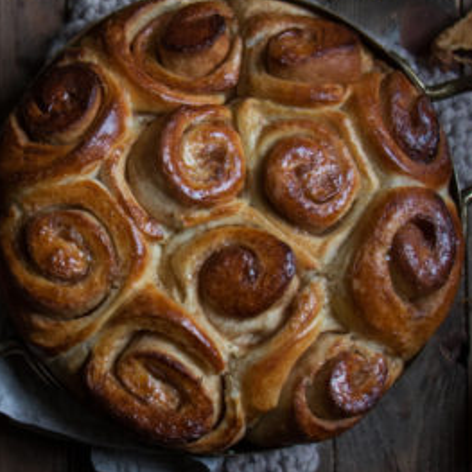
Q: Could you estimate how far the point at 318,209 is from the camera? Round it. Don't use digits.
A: Seventy-eight centimetres.
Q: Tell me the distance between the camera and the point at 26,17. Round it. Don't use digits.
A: Ninety-one centimetres.
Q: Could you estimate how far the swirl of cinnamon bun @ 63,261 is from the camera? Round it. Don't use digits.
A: Seventy-eight centimetres.
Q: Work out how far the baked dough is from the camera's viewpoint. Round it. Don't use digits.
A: Seventy-nine centimetres.
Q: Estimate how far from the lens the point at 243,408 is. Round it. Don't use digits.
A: Seventy-eight centimetres.
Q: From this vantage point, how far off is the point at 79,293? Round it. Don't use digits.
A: Seventy-eight centimetres.
